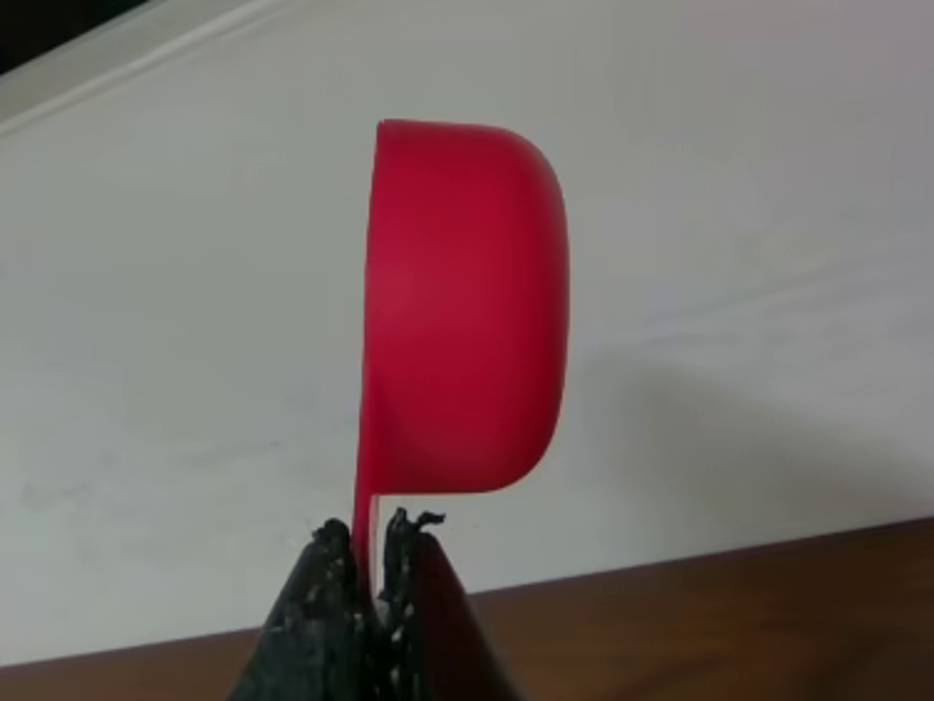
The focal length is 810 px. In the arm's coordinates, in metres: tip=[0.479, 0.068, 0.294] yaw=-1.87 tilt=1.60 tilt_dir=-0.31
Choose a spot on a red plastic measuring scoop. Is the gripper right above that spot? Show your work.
Red plastic measuring scoop: at (467, 261)
Spot straight below the gripper: below the image
Error right in the image ~ 0.028 m
Error up in the image ~ 0.015 m
Image right, in the arm's axes = (cos(yaw), sin(yaw)) = (cos(-1.87), sin(-1.87)) = (-0.295, -0.956)
Image up, in the arm's axes = (-sin(yaw), cos(yaw)) = (0.956, -0.295)
Move = error right * image right + error up * image up = 0.028 * (-0.295, -0.956) + 0.015 * (0.956, -0.295) = (0.006, -0.031) m
New position = tip + move = (0.479, 0.068) + (0.006, -0.031) = (0.485, 0.037) m
Distance to move = sqrt(0.006**2 + (-0.031)**2) = 0.032 m
Lined up (within 0.02 m)? 0.032 >= 0.02, so no
